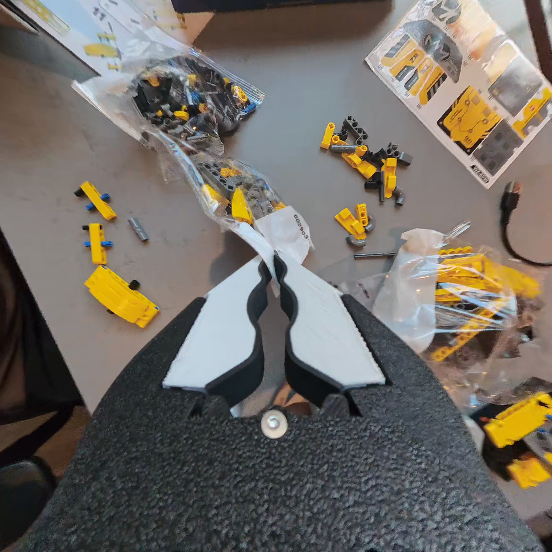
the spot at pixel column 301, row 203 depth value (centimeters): 24.3
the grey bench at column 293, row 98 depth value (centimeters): 23.5
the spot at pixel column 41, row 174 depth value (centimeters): 22.4
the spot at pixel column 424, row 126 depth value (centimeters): 24.7
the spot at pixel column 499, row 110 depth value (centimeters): 25.0
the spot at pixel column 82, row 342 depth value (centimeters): 23.7
